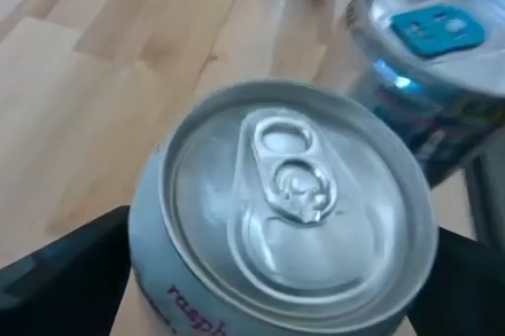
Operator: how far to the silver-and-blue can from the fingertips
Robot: approx. 6.6 cm
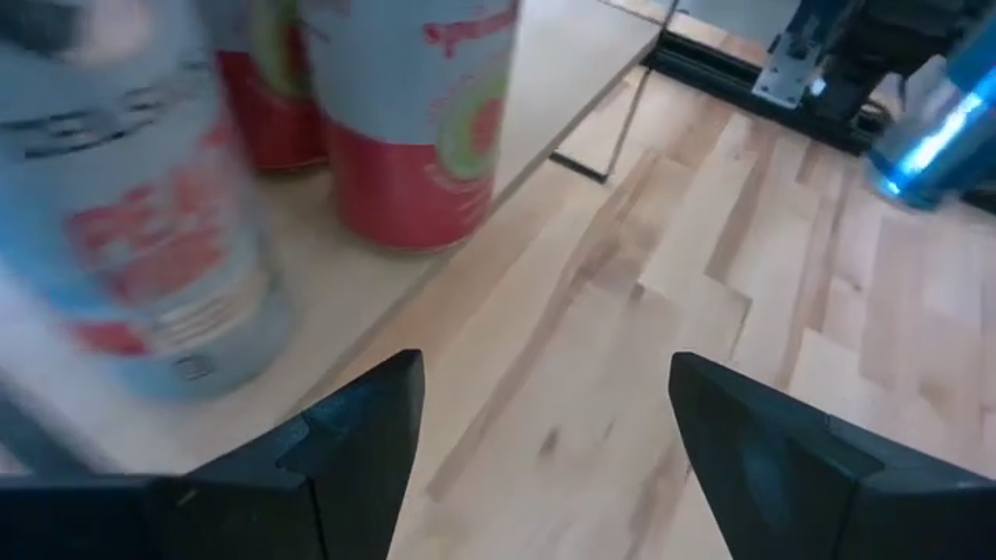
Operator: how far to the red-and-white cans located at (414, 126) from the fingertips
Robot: approx. 8.5 cm
